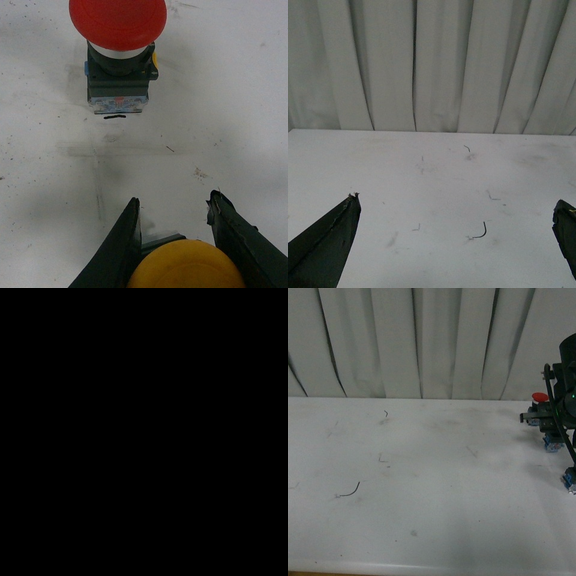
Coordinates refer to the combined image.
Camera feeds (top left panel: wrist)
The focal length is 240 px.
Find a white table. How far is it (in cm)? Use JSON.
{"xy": [253, 90], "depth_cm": 18.6}
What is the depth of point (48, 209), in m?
0.14
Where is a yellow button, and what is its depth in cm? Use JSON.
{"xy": [185, 267], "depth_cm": 6.8}
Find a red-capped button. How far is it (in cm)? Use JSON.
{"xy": [117, 24], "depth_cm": 9.1}
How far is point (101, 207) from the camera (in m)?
0.15
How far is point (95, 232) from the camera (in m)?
0.14
